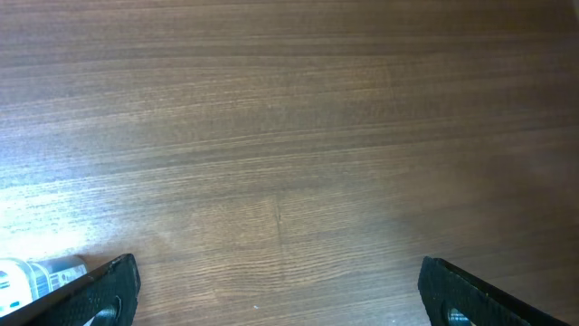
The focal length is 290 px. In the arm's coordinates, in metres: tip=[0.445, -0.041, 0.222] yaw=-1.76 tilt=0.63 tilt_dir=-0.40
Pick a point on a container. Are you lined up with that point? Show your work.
Container: pixel (31, 279)
Spot straight below the gripper: (255, 233)
Gap right in the picture ≈ -0.178 m
Gap up in the picture ≈ -0.033 m
Picture right, in the arm's axes = (cos(yaw), sin(yaw)) = (cos(-1.76), sin(-1.76)) = (-0.188, -0.982)
Picture up, in the arm's axes = (-sin(yaw), cos(yaw)) = (0.982, -0.188)
Move = gap right × picture right + gap up × picture up = -0.178 × (-0.188, -0.982) + (-0.033) × (0.982, -0.188) = (0.001, 0.181) m
Goal = tip + move = (0.445, -0.041) + (0.001, 0.181) = (0.446, 0.140) m
Length of the move = √(0.001² + 0.181²) = 0.181 m
Lined up (within 0.02 m)? 0.181 ≥ 0.02, so no
